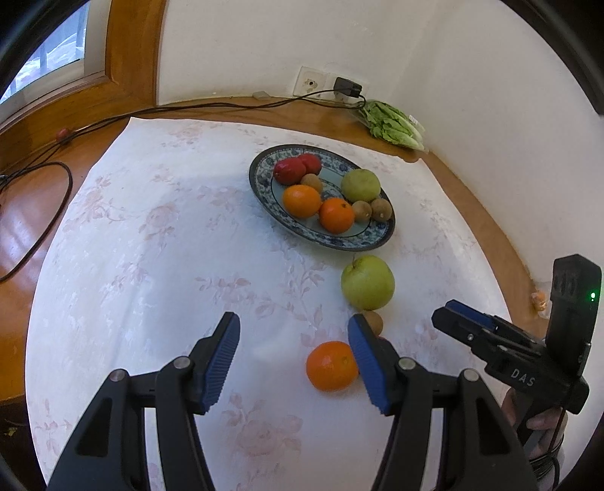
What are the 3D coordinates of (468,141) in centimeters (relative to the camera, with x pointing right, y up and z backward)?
(55.1, 36.8, -49.4)

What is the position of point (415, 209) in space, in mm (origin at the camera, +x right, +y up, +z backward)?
(195, 79, -323)

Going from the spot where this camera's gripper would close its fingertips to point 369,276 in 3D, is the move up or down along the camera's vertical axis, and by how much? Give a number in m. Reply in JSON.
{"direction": "up", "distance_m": 0.022}

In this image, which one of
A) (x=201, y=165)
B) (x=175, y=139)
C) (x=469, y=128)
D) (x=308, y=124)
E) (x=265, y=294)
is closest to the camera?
(x=265, y=294)

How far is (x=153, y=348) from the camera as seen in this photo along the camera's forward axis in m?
0.130

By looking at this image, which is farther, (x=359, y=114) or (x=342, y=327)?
(x=359, y=114)

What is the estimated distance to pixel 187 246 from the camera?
0.593 feet

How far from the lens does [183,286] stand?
0.162 m

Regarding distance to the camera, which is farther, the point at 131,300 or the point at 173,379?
the point at 131,300

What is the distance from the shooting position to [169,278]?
161 mm

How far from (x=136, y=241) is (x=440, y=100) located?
0.869 m

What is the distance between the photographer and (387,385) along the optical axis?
0.218 feet

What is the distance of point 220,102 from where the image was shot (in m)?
0.355

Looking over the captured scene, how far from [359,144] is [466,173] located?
439 mm

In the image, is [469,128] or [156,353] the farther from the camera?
[469,128]

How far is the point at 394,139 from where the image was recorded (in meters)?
0.481

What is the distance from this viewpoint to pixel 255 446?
0.370 feet

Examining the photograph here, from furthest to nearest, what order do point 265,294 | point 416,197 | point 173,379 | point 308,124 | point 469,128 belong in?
point 469,128
point 308,124
point 416,197
point 265,294
point 173,379

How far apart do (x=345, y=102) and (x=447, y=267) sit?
57.5 cm

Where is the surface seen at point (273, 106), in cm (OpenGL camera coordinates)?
(-4.0, 32.0, -40.9)

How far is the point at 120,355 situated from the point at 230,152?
0.857 ft

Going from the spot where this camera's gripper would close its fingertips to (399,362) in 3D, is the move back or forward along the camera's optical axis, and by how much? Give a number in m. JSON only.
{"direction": "back", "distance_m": 0.056}

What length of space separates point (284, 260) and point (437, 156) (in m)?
0.729

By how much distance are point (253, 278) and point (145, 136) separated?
27.4 centimetres

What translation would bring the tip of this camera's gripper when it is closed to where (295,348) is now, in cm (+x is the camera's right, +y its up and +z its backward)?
(0.2, -3.1, -3.1)

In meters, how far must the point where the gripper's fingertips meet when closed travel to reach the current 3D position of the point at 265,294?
0.053

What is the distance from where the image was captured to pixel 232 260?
186mm
